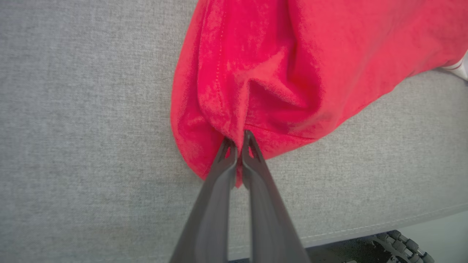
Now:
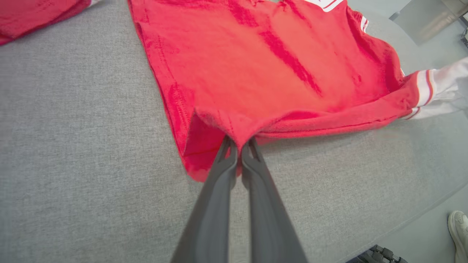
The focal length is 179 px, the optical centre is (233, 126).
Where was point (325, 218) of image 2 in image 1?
[374, 166]
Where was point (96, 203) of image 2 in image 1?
[84, 63]
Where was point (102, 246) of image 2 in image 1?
[83, 116]
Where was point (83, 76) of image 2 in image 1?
out of view
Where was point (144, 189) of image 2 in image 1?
[148, 60]
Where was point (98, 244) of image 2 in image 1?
[78, 113]
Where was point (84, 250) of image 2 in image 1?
[59, 115]
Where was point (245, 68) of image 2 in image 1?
out of view
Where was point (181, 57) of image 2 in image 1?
out of view
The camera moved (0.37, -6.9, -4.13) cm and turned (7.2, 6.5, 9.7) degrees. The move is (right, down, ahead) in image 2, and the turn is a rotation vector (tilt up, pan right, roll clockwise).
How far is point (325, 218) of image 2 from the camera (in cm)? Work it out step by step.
Match in image 1: (374, 166)
Lens distortion: small
With the camera's turn undone = (374, 166) rotated by (-7.2, -6.5, -9.7) degrees = (353, 164)
Shift in y = 164 − 218 = -54 px
Pixels from centre = 164 − 126 = 38 px
Depth = (focal length × move down − pixels from centre × move ahead) / shift = (179 × (-6.9) − 38 × (-4.13)) / (-54) = (-1235.1 − (-156.94)) / (-54) = -1078.16 / (-54) = 20.0 cm
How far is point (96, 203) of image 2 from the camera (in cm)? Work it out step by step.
Match in image 1: (84, 63)
Lens distortion: too large to triangulate
Estimated depth ≈ 13.5 cm
